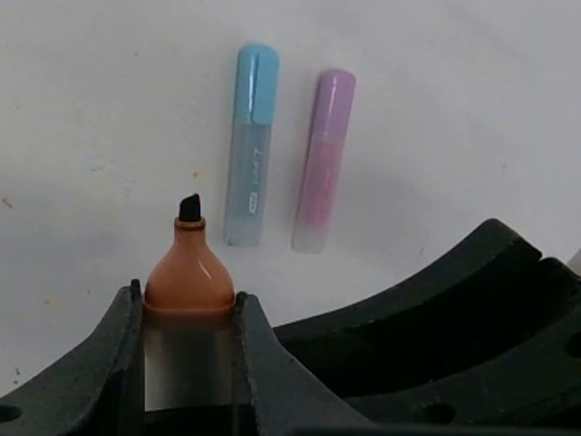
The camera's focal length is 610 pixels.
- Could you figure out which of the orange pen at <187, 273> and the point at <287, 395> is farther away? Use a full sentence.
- As for the orange pen at <187, 273> and the point at <287, 395>, the farther away is the orange pen at <187, 273>.
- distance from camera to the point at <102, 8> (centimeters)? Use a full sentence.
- The distance from the camera to the point at <102, 8> is 29.9cm.
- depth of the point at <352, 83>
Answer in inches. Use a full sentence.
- From where the picture was taken, the point at <352, 83> is about 15.5in away.
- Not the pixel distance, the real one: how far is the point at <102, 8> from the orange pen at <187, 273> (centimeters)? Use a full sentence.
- The distance of the point at <102, 8> from the orange pen at <187, 273> is about 21.3cm.
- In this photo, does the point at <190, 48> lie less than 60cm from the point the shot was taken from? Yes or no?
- yes
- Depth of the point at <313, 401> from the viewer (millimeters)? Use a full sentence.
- The camera sees the point at <313, 401> at a depth of 82mm.
